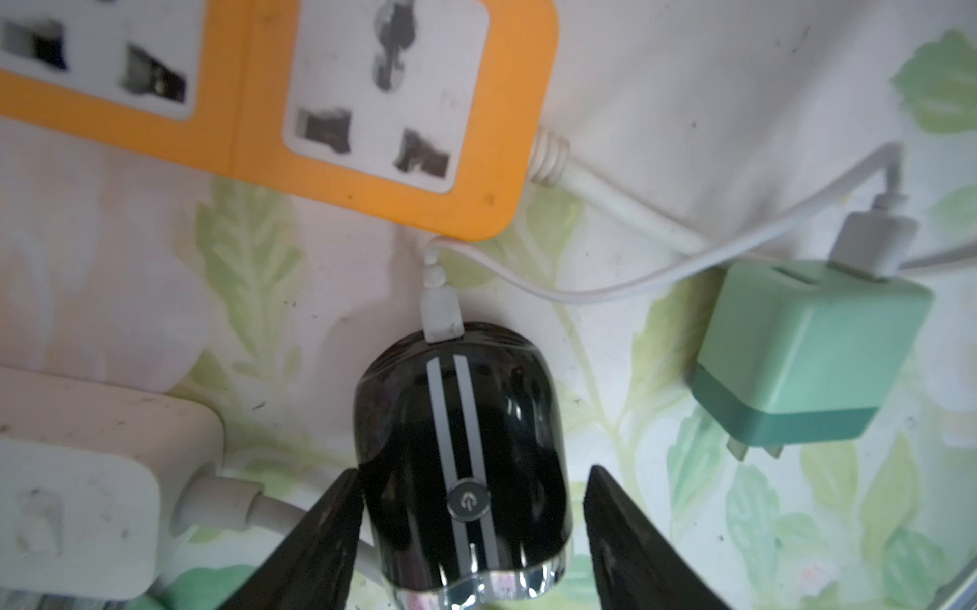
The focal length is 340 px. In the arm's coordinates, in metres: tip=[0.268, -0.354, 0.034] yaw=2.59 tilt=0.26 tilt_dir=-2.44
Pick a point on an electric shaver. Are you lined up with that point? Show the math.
Electric shaver: at (460, 475)
Going straight down, the gripper lands at: (478, 488)
Offset right in the image ≈ -0.006 m
Offset up in the image ≈ 0.015 m
Image right, in the arm's axes = (cos(yaw), sin(yaw)) = (cos(2.59), sin(2.59)) = (-0.852, 0.524)
Image up, in the arm's axes = (-sin(yaw), cos(yaw)) = (-0.524, -0.852)
Move = offset right × image right + offset up × image up = -0.006 × (-0.852, 0.524) + 0.015 × (-0.524, -0.852) = (-0.003, -0.016) m
Goal = tip + move = (0.268, -0.354) + (-0.003, -0.016) = (0.265, -0.370) m
Length of the move = √((-0.003)² + (-0.016)²) = 0.016 m
Lined up (within 0.02 m)? 0.016 < 0.02, so yes
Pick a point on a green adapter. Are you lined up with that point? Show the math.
Green adapter: at (803, 348)
Going straight down, the gripper lands at: (478, 488)
Offset right in the image ≈ 0.084 m
Offset up in the image ≈ 0.037 m
Image right, in the arm's axes = (cos(yaw), sin(yaw)) = (cos(2.59), sin(2.59)) = (-0.852, 0.524)
Image up, in the arm's axes = (-sin(yaw), cos(yaw)) = (-0.524, -0.852)
Move = offset right × image right + offset up × image up = 0.084 × (-0.852, 0.524) + 0.037 × (-0.524, -0.852) = (-0.091, 0.012) m
Goal = tip + move = (0.268, -0.354) + (-0.091, 0.012) = (0.177, -0.342) m
Length of the move = √((-0.091)² + 0.012²) = 0.092 m
Lined up (within 0.02 m)? 0.092 ≥ 0.02, so no
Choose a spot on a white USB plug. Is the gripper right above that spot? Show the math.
White USB plug: at (440, 311)
Going straight down, the gripper lands at: (478, 488)
Offset right in the image ≈ -0.009 m
Offset up in the image ≈ 0.046 m
Image right, in the arm's axes = (cos(yaw), sin(yaw)) = (cos(2.59), sin(2.59)) = (-0.852, 0.524)
Image up, in the arm's axes = (-sin(yaw), cos(yaw)) = (-0.524, -0.852)
Move = offset right × image right + offset up × image up = -0.009 × (-0.852, 0.524) + 0.046 × (-0.524, -0.852) = (-0.016, -0.044) m
Goal = tip + move = (0.268, -0.354) + (-0.016, -0.044) = (0.252, -0.398) m
Length of the move = √((-0.016)² + (-0.044)²) = 0.047 m
Lined up (within 0.02 m)? 0.047 ≥ 0.02, so no
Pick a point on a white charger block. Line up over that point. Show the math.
White charger block: at (80, 501)
Going straight down, the gripper lands at: (478, 488)
Offset right in the image ≈ -0.096 m
Offset up in the image ≈ 0.008 m, after correcting for the viewing angle (in raw pixels, the point is below the landing spot)
Image right, in the arm's axes = (cos(yaw), sin(yaw)) = (cos(2.59), sin(2.59)) = (-0.852, 0.524)
Image up, in the arm's axes = (-sin(yaw), cos(yaw)) = (-0.524, -0.852)
Move = offset right × image right + offset up × image up = -0.096 × (-0.852, 0.524) + 0.008 × (-0.524, -0.852) = (0.078, -0.057) m
Goal = tip + move = (0.268, -0.354) + (0.078, -0.057) = (0.346, -0.411) m
Length of the move = √(0.078² + (-0.057)²) = 0.097 m
Lined up before moving (within 0.02 m)? 0.097 ≥ 0.02, so no
